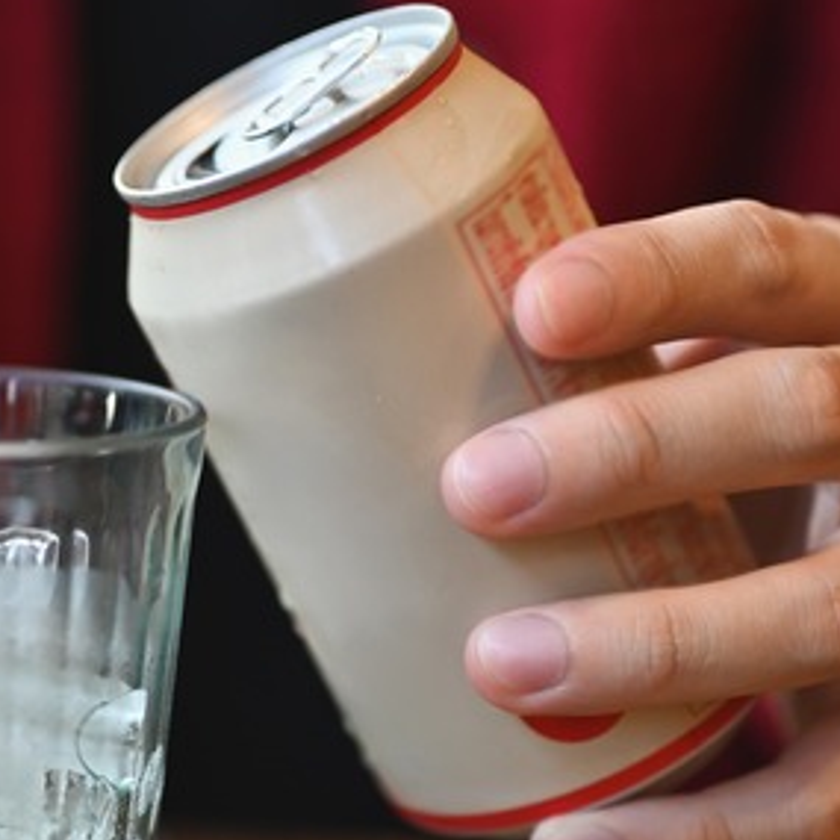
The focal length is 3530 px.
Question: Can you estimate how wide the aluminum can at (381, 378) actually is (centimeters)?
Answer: 6.5 cm

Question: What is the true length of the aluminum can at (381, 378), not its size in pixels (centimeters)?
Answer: 11.7 cm

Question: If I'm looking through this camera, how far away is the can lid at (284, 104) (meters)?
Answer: 0.524 m

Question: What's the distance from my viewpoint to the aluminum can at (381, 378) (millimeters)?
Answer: 502 mm

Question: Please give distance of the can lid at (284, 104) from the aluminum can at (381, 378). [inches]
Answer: 1.9 in

